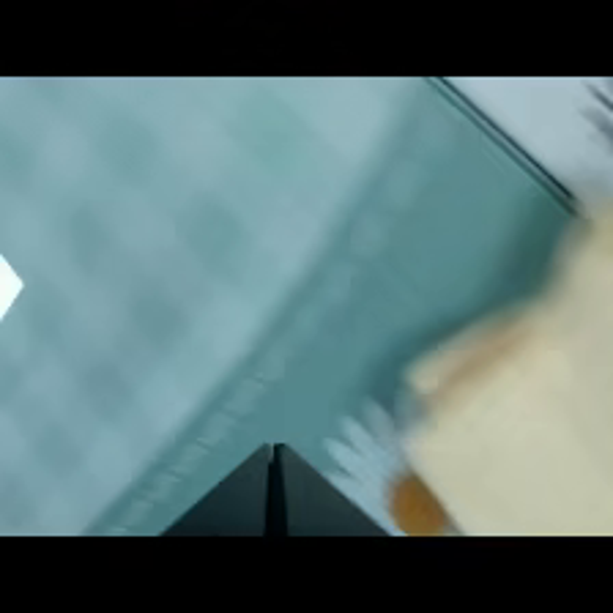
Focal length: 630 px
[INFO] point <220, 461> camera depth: 45.6 centimeters
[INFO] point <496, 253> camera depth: 37.1 centimeters
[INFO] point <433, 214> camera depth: 38.1 centimeters
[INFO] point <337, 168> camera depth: 39.0 centimeters
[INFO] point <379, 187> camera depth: 39.0 centimeters
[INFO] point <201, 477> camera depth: 46.4 centimeters
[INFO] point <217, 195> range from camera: 41.1 centimeters
